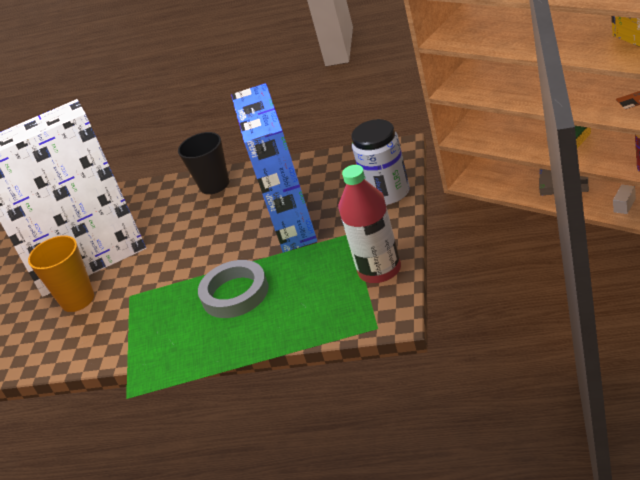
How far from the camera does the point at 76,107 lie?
1.59 m

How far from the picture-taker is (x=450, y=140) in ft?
8.83

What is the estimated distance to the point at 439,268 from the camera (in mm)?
2553

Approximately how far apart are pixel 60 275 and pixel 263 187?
352 millimetres

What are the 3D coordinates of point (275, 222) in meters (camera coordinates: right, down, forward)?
(-0.070, -0.028, 1.593)

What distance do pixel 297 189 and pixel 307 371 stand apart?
2.974ft

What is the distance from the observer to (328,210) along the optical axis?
1.69m

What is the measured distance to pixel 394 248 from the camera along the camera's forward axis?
59.15 inches

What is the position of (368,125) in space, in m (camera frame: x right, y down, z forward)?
(0.078, -0.185, 1.625)

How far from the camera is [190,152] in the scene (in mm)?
1818

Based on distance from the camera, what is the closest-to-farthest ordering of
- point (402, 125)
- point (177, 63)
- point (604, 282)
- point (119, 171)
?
1. point (604, 282)
2. point (402, 125)
3. point (119, 171)
4. point (177, 63)

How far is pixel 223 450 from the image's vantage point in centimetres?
225.6

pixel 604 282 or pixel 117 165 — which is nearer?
pixel 604 282

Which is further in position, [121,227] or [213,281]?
[121,227]

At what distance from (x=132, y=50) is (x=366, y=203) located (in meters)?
2.79

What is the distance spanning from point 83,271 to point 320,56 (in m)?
2.12

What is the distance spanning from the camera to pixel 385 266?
1.50 m
